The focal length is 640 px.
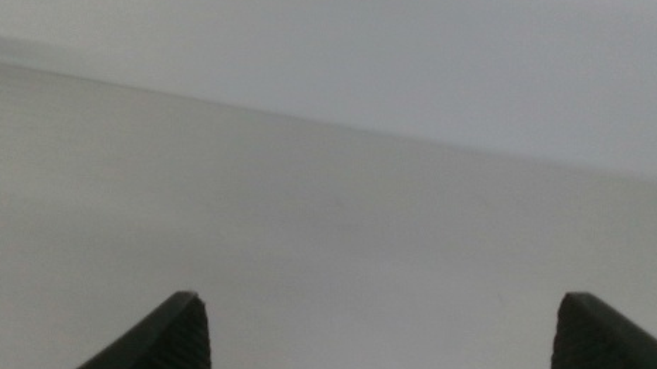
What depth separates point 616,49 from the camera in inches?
21.58

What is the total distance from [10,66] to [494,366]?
0.645 meters

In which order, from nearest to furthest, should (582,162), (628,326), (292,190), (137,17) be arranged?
(628,326) < (292,190) < (582,162) < (137,17)

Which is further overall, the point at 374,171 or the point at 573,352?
the point at 374,171

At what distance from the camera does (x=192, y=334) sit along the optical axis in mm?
107

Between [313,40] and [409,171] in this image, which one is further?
[313,40]

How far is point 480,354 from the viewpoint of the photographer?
16.17 inches

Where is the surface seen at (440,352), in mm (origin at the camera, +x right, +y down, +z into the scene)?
(72, 108, 412)

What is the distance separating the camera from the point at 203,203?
544 mm

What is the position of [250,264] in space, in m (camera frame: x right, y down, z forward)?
(-0.058, 0.060, 0.483)

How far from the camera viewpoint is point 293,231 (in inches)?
20.21

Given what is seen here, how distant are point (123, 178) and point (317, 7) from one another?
24.2cm

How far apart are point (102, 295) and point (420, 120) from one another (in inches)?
13.65

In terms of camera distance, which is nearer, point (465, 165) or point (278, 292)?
point (278, 292)

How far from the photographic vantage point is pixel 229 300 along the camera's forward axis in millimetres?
452

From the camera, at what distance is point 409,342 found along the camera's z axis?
0.419 meters

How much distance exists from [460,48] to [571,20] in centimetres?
10.0

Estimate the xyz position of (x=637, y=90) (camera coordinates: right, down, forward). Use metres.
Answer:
(0.277, -0.084, 0.562)

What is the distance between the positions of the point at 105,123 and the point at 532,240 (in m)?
0.428

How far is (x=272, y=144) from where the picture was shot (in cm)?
62.2

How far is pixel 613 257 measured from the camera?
1.599ft

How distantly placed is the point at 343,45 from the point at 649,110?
29.1cm

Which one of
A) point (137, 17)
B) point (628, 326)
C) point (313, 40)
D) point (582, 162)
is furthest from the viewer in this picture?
point (137, 17)
